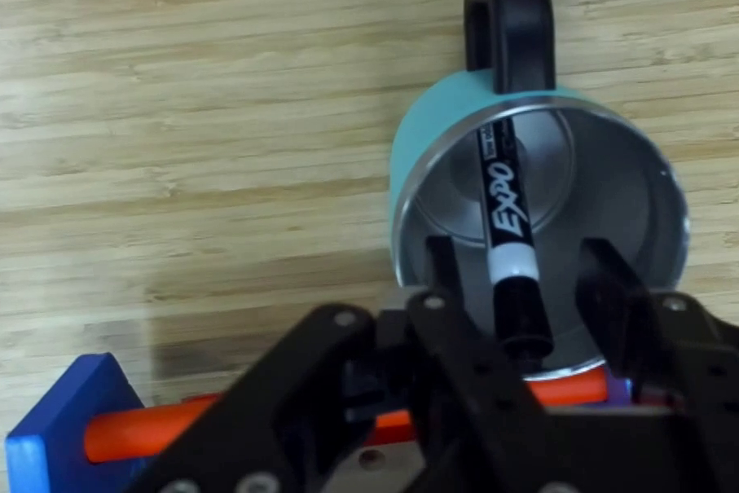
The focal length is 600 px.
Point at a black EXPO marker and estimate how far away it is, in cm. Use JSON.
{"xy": [521, 329], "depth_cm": 18.4}
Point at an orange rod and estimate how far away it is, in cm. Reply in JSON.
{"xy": [134, 433], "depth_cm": 24.7}
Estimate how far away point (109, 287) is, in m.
0.303
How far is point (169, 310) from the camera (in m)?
0.308
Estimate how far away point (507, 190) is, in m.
0.215
